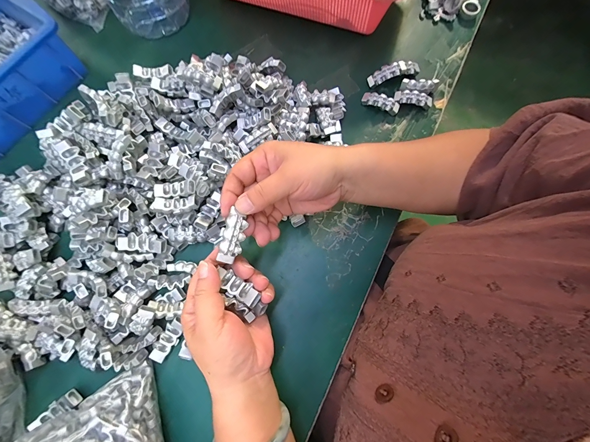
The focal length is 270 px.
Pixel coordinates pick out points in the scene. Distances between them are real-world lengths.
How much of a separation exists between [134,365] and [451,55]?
547 millimetres

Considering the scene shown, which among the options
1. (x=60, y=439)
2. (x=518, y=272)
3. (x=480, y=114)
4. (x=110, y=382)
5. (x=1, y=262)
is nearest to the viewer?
(x=518, y=272)

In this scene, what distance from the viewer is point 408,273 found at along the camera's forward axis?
235 mm

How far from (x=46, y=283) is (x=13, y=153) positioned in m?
0.20

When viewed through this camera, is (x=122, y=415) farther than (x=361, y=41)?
No

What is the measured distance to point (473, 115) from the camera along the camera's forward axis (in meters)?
1.21

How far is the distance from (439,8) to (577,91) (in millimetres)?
1497

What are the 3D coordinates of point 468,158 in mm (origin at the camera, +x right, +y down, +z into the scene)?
(174, -62, 272)

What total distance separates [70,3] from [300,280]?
49.9 cm

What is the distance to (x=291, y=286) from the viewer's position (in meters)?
0.31

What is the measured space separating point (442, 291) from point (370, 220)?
13.9cm

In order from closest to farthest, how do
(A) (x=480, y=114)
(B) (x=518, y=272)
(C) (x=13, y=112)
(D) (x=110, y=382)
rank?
1. (B) (x=518, y=272)
2. (D) (x=110, y=382)
3. (C) (x=13, y=112)
4. (A) (x=480, y=114)

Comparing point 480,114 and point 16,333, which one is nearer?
point 16,333

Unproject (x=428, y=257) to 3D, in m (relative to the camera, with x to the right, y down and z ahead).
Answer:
(0.113, 0.031, 0.229)

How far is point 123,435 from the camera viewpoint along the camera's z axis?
0.23 m

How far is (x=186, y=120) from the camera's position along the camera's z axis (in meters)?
0.35

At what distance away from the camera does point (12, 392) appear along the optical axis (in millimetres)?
271

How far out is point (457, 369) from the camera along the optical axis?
6.81 inches

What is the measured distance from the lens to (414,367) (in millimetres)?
191

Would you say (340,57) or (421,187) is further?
(340,57)

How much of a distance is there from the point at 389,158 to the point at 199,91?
233 mm

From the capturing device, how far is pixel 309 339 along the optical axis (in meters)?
0.29

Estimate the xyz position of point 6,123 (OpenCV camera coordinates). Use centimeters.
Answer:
(-35.5, -12.0, 33.4)
